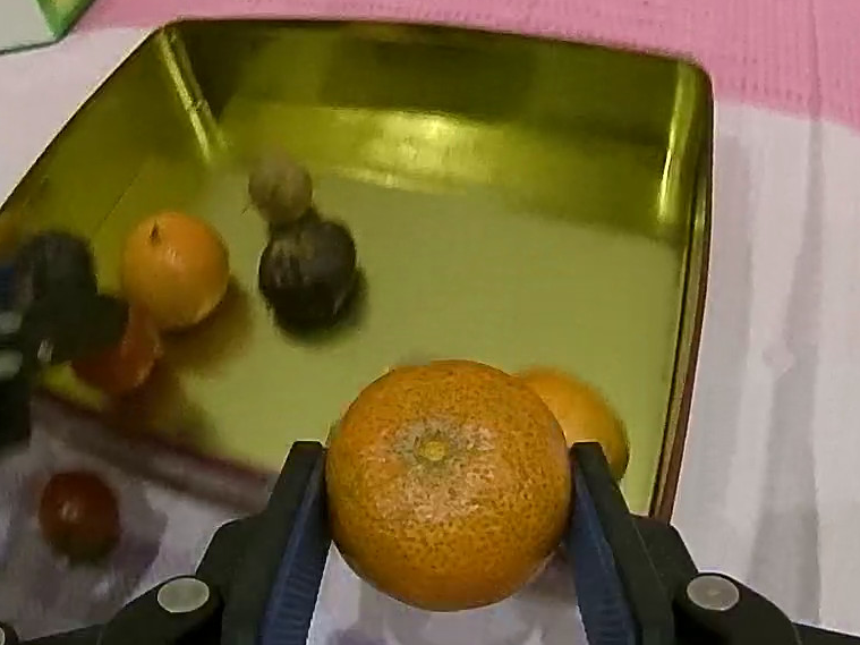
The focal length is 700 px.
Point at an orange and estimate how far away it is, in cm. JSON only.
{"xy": [445, 472], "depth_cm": 10.0}
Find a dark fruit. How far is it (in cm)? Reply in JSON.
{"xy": [81, 512], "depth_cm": 17.8}
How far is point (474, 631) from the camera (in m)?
0.17
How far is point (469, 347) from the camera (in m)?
0.23
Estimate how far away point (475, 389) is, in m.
0.11
